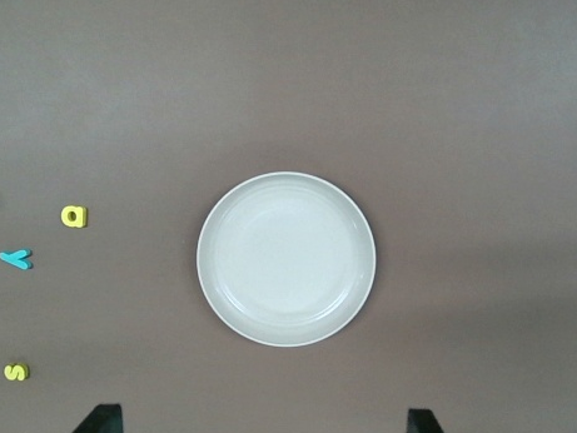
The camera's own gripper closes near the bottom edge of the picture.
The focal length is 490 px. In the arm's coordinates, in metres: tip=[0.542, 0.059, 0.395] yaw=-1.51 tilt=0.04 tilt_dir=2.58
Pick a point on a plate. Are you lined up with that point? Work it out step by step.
Plate: at (285, 245)
Going straight down, the gripper lands at: (297, 242)
Gap right in the image ≈ -0.013 m
Gap up in the image ≈ -0.004 m
Image right, in the arm's axes = (cos(yaw), sin(yaw)) = (cos(-1.51), sin(-1.51)) = (0.061, -0.998)
Image up, in the arm's axes = (-sin(yaw), cos(yaw)) = (0.998, 0.061)
Move = gap right × image right + gap up × image up = -0.013 × (0.061, -0.998) + (-0.004) × (0.998, 0.061) = (-0.005, 0.013) m
Target = tip + move = (0.542, 0.059) + (-0.005, 0.013) = (0.537, 0.072) m
Distance to move = √((-0.005)² + 0.013²) = 0.014 m
Lined up (within 0.02 m)? 0.014 < 0.02, so yes
